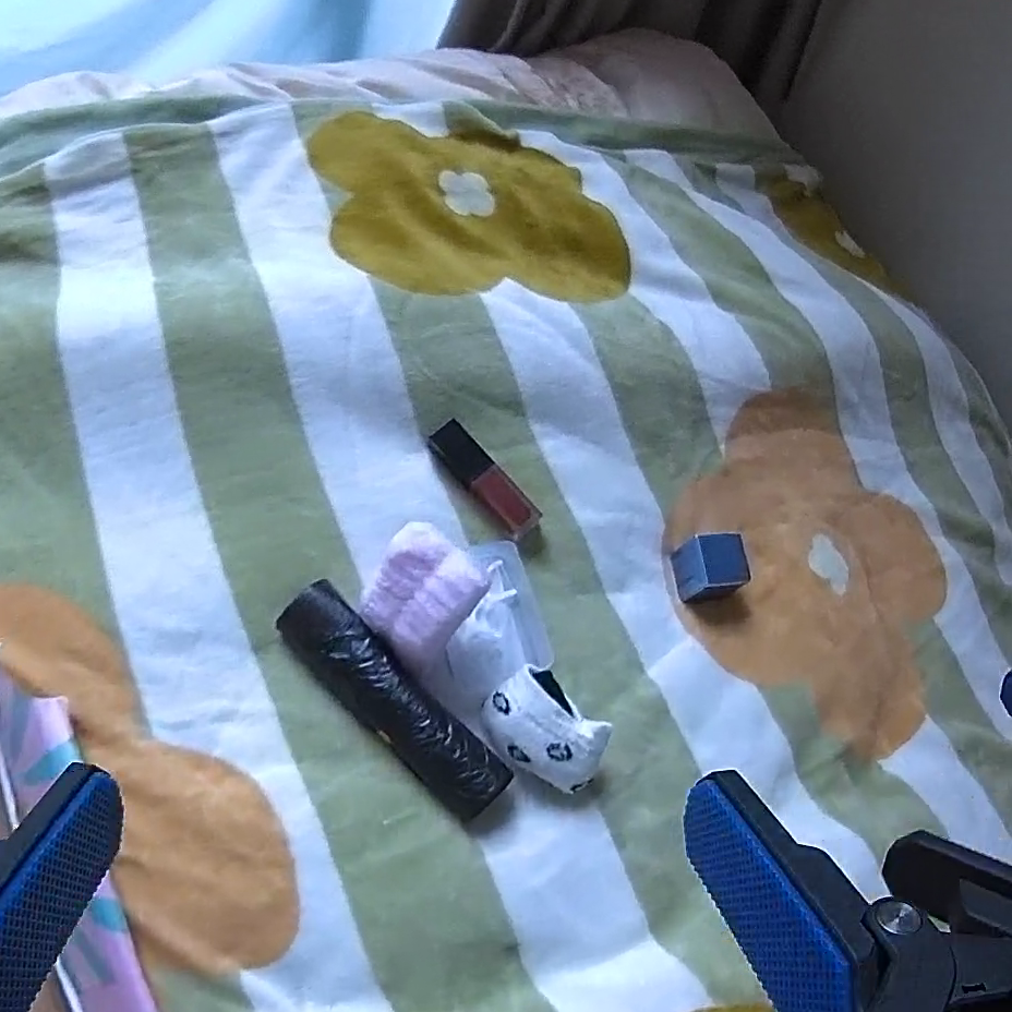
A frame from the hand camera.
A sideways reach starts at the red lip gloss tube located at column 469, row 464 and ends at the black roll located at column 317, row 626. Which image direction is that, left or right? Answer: left
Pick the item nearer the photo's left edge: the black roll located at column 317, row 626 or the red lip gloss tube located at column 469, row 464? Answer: the black roll
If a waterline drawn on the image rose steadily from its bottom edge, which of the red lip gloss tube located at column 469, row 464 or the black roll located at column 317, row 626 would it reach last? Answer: the red lip gloss tube
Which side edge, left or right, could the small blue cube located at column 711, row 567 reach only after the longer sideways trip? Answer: left
